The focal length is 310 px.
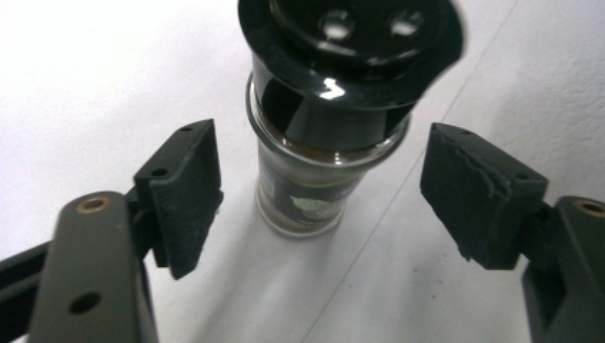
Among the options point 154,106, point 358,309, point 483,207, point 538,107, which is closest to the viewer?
point 483,207

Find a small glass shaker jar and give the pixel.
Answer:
[303, 193]

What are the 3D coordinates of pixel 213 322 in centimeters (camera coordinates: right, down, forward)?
(-3.5, 6.0, 12.2)

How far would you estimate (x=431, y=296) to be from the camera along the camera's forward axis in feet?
0.439

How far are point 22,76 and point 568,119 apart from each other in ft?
1.010

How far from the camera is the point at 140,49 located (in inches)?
6.86

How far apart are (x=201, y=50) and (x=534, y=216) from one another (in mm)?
175

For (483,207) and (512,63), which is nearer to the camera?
(483,207)

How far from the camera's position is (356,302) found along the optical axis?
0.427 ft

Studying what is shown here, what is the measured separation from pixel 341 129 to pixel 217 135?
0.353 ft

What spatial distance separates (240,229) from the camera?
0.138 m

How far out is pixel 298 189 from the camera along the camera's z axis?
0.089 m

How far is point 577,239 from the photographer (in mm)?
58

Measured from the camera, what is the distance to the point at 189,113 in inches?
6.31

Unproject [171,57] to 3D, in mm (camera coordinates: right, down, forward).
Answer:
(-73, -64, 174)

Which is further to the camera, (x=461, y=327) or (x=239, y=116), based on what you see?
(x=239, y=116)

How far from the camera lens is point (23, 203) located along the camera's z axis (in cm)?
13.3

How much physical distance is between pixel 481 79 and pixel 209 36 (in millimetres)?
170
